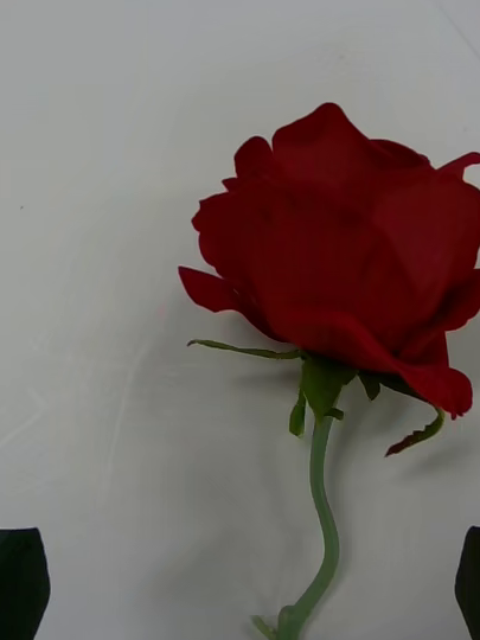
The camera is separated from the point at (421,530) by 151 millimeters.
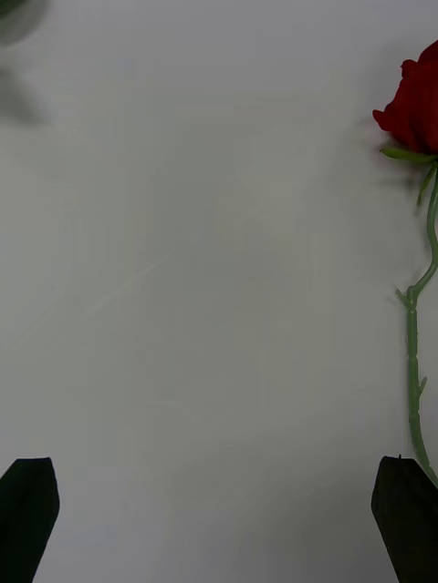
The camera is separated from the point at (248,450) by 217 millimeters.
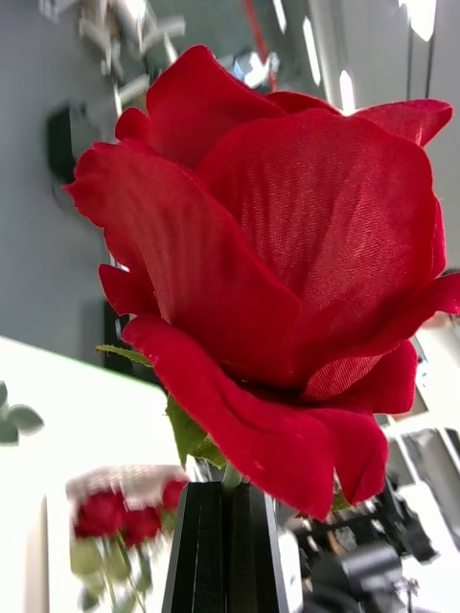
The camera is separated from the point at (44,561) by 500 millimeters.
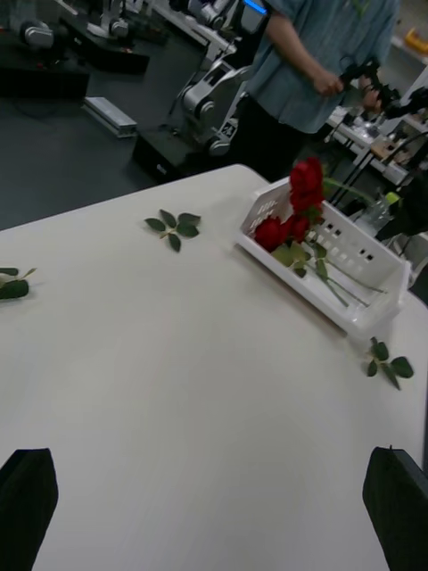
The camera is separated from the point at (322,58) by 1291 millimeters.
